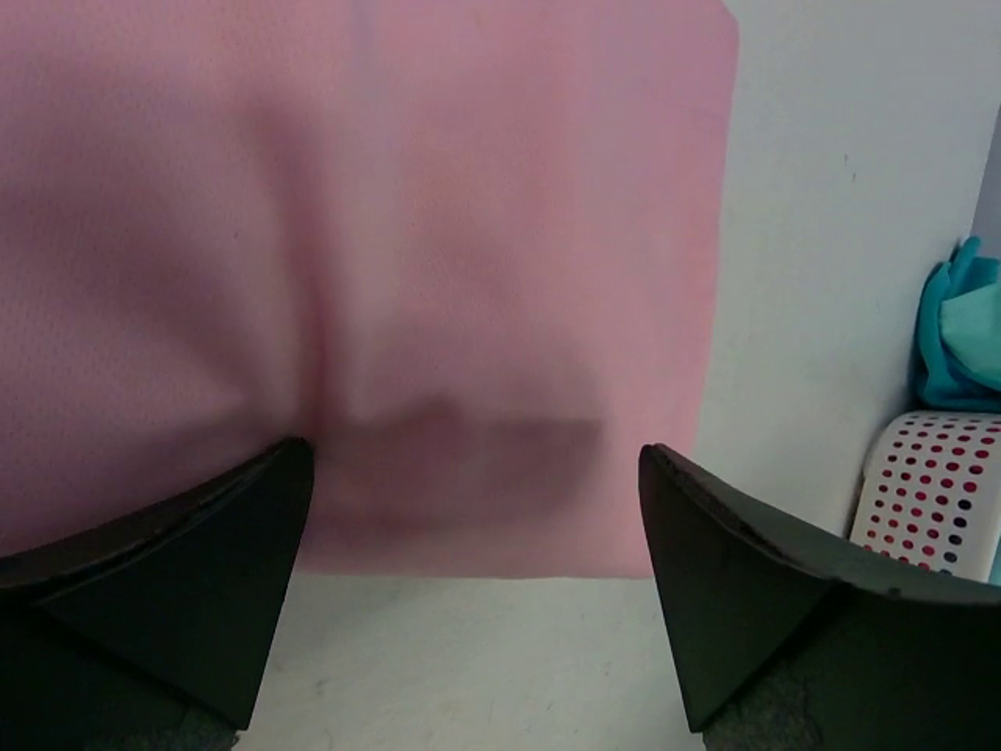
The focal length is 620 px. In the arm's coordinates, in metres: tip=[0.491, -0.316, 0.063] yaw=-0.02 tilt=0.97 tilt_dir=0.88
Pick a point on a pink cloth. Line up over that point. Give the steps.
Pink cloth: at (401, 233)
Spot straight below the gripper: (408, 429)
Offset right in the picture: about -0.001 m
Offset up in the picture: about 0.053 m
Picture right, in the arm's axes = (cos(yaw), sin(yaw)) = (cos(-0.02), sin(-0.02)) = (1.000, -0.020)
Picture up, in the arm's axes = (-sin(yaw), cos(yaw)) = (0.020, 1.000)
Move = offset right * picture right + offset up * picture up = -0.001 * (1.000, -0.020) + 0.053 * (0.020, 1.000) = (0.000, 0.053) m
Target = tip + move = (0.491, -0.316) + (0.000, 0.053) = (0.491, -0.263) m
Distance to move = sqrt(0.000^2 + 0.053^2) = 0.053 m
Lined up to begin with (within 0.02 m)? 0.053 >= 0.02, so no
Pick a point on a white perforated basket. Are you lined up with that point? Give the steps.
White perforated basket: at (929, 507)
Spot straight below the gripper: (408, 429)
Offset right in the picture: about 0.378 m
Offset up in the picture: about -0.110 m
Picture right, in the arm's axes = (cos(yaw), sin(yaw)) = (cos(-0.02), sin(-0.02)) = (1.000, -0.020)
Picture up, in the arm's axes = (-sin(yaw), cos(yaw)) = (0.020, 1.000)
Move = offset right * picture right + offset up * picture up = 0.378 * (1.000, -0.020) + (-0.110) * (0.020, 1.000) = (0.376, -0.118) m
Target = tip + move = (0.491, -0.316) + (0.376, -0.118) = (0.867, -0.434) m
Distance to move = sqrt(0.376^2 + (-0.118)^2) = 0.394 m
Lined up (within 0.02 m)? 0.394 >= 0.02, so no
